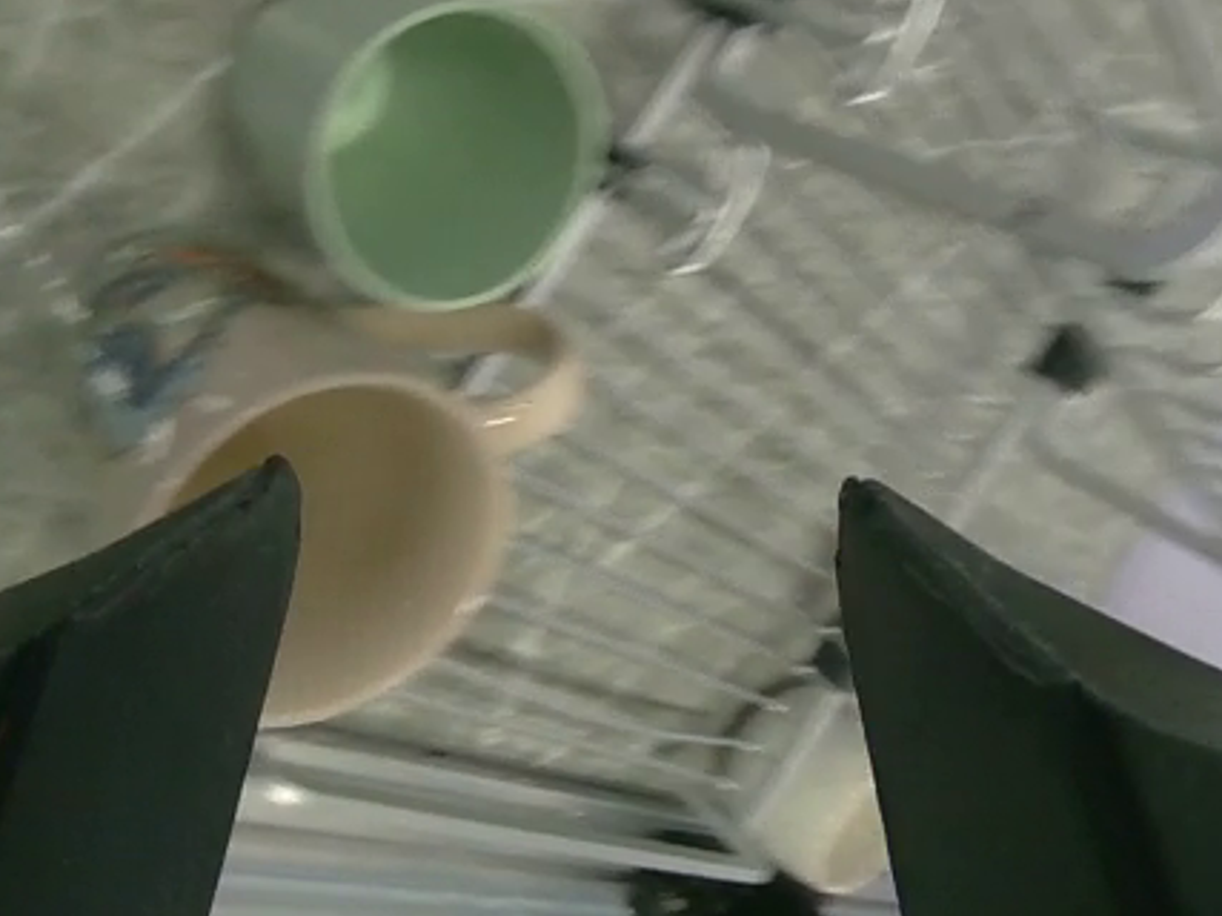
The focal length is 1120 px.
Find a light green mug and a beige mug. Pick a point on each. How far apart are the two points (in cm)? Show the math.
Light green mug: pixel (424, 127), depth ≈ 32.7 cm
Beige mug: pixel (399, 456), depth ≈ 28.6 cm
Offset in the image plane ≈ 9.3 cm
Depth offset = 32.7 - 28.6 = 4.1 cm
Distance = √(offset in the image plane² + depth offset²) = √(9.3² + 4.1²) = 10.2 cm
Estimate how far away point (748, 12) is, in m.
0.340
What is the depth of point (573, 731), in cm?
55.7
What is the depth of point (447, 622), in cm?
28.9
